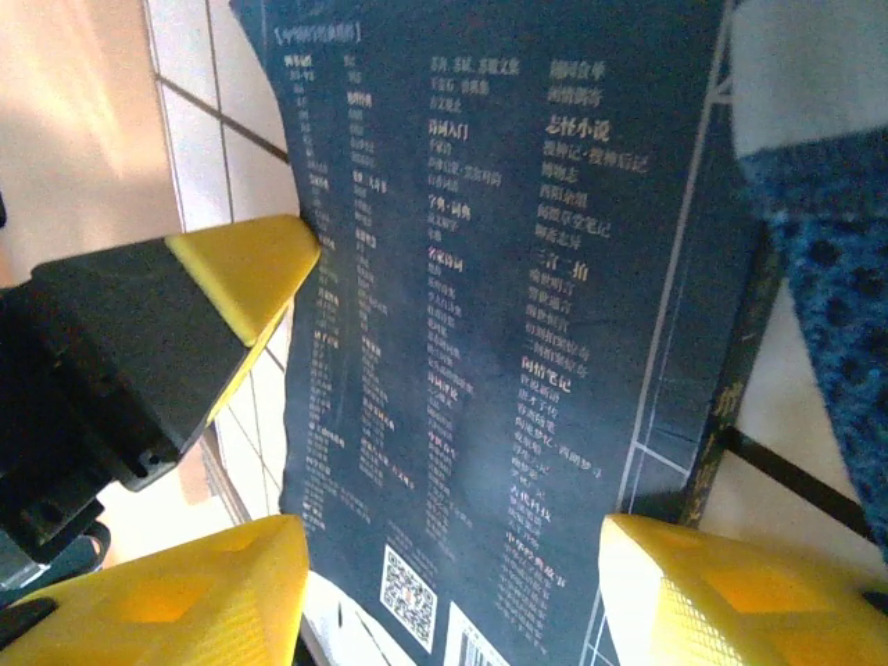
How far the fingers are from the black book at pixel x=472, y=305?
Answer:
~4.3 cm
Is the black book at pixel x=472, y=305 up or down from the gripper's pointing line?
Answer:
up
